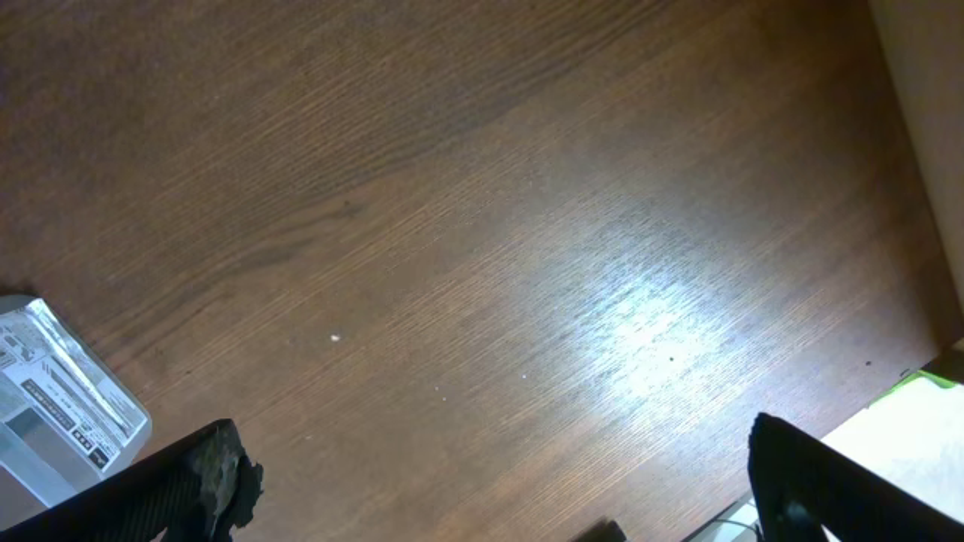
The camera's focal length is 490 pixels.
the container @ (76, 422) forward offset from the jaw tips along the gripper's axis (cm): 11.5
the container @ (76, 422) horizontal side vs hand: left
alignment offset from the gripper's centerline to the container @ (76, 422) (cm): 20.2 left and 9.9 down
